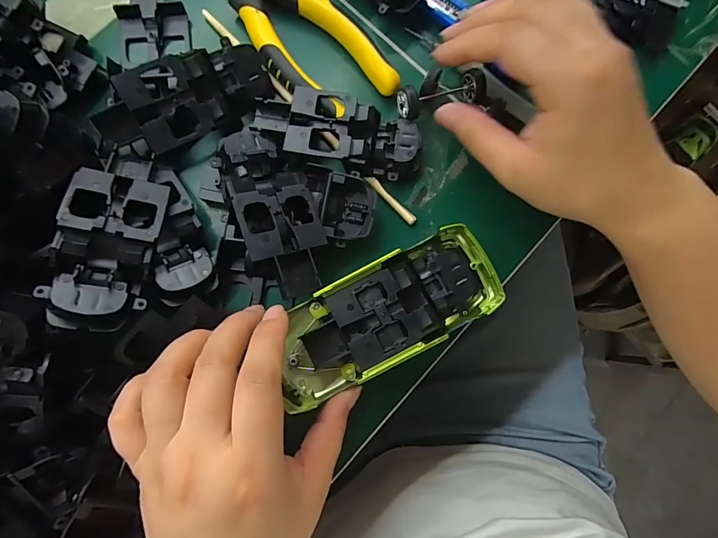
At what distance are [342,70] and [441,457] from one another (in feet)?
1.041

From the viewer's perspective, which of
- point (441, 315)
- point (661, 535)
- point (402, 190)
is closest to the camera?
point (441, 315)

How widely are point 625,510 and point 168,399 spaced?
1.123m

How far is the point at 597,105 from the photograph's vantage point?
0.579ft

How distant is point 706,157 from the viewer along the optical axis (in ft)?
1.574

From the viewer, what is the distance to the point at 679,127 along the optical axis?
473mm

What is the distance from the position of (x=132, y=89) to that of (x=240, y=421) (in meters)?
0.184

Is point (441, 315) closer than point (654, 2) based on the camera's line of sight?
Yes

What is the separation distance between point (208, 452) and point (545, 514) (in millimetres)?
259

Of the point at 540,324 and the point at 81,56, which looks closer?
the point at 81,56

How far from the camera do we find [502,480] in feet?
1.031

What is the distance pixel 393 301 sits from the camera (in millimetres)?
212

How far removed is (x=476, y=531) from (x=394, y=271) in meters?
0.198

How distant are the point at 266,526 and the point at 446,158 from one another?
0.724ft

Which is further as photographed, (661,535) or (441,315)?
(661,535)

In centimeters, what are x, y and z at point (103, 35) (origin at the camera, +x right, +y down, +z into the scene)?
(-16.3, -14.9, 25.3)

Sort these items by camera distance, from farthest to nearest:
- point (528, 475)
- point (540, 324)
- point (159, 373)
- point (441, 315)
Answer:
point (540, 324) → point (528, 475) → point (441, 315) → point (159, 373)

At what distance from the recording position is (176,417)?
16.9 cm

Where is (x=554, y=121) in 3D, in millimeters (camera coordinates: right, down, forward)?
(91, -69, 186)

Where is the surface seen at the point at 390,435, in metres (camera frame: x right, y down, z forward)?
(0.031, 0.162, 0.386)

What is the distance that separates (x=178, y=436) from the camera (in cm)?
16.5

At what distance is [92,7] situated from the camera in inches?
10.33

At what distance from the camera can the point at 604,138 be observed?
18.3 cm
